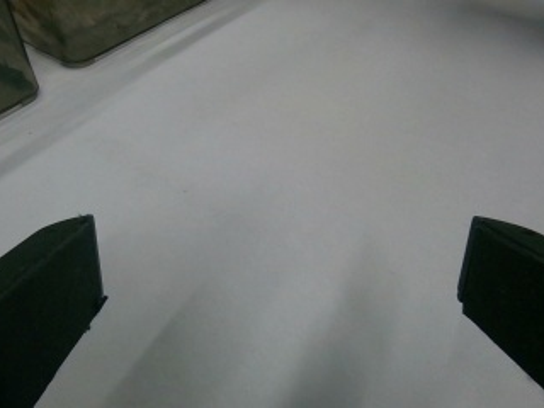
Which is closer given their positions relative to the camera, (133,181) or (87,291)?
(87,291)

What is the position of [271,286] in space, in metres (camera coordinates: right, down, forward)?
(-0.001, 0.030, 0.136)

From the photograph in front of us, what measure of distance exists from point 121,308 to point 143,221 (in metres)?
0.036

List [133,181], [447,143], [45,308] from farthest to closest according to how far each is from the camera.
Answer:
[447,143], [133,181], [45,308]

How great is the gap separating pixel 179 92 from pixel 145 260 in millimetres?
105

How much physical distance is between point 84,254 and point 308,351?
0.263 feet

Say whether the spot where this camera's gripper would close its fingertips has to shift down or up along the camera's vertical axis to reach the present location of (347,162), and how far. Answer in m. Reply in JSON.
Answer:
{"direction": "up", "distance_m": 0.028}

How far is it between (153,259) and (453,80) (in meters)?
0.227

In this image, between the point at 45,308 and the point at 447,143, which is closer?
the point at 45,308

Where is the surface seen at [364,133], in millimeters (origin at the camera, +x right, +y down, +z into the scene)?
(49, -38, 202)

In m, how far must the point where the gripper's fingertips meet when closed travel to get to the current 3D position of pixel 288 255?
0.034

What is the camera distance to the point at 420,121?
0.218 m

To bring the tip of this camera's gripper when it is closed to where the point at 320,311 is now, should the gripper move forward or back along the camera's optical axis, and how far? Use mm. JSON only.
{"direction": "forward", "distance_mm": 19}

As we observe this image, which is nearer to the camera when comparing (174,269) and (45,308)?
(45,308)

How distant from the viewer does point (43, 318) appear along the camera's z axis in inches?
2.51

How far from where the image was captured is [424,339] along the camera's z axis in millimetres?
133

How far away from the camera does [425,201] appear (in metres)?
0.177

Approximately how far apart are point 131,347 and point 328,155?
0.124 metres

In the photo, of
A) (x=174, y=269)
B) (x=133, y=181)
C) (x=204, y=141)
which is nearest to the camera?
(x=174, y=269)

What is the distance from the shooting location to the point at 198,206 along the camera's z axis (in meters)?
0.153

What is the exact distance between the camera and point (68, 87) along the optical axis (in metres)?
0.187

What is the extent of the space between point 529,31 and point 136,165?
0.346 m

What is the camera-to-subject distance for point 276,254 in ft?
0.475

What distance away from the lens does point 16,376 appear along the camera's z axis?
0.057 meters

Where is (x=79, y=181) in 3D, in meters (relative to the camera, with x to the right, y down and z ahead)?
(-0.082, -0.010, 0.151)

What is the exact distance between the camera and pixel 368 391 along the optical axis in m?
0.119

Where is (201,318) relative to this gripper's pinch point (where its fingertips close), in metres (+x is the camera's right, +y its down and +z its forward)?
(-0.026, 0.031, 0.010)
